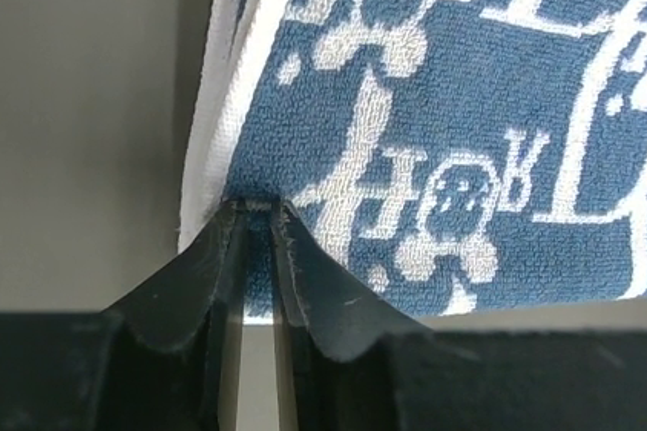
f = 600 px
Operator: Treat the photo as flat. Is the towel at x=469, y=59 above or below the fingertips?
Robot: above
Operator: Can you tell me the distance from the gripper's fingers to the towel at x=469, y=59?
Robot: about 0.068 metres
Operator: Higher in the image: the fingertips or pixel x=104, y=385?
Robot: the fingertips
